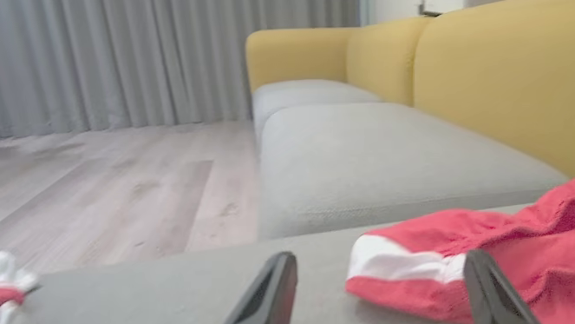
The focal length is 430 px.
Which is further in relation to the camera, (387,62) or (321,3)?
(321,3)

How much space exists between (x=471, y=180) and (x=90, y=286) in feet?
1.82

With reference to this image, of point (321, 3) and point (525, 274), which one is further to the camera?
point (321, 3)

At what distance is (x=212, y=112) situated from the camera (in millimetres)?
3807

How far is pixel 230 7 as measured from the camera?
12.018 ft

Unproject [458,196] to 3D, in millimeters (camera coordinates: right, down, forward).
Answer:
(272, 52, 643)

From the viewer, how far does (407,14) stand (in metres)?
2.57

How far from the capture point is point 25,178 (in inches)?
95.51

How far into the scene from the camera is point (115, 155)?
9.244ft

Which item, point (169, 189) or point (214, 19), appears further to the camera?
point (214, 19)

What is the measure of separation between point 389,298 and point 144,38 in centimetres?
372.0

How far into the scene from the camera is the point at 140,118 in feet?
12.40

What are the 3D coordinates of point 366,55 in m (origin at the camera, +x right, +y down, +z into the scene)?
(0.430, -0.570, 2.347)

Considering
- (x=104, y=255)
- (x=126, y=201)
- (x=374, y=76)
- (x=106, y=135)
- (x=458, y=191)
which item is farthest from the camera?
(x=106, y=135)

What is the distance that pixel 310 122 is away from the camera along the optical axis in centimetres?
123.4

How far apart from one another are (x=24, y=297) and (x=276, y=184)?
0.44 meters

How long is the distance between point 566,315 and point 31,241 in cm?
169.1

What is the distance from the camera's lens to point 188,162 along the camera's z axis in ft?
8.10

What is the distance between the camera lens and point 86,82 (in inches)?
146.08

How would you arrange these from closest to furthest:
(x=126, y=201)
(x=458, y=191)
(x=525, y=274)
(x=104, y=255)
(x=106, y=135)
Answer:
(x=525, y=274), (x=458, y=191), (x=104, y=255), (x=126, y=201), (x=106, y=135)

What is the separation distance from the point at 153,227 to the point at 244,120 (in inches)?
87.64

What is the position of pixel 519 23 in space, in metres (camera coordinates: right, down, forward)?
(0.552, -0.336, 0.978)

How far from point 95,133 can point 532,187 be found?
3.51m
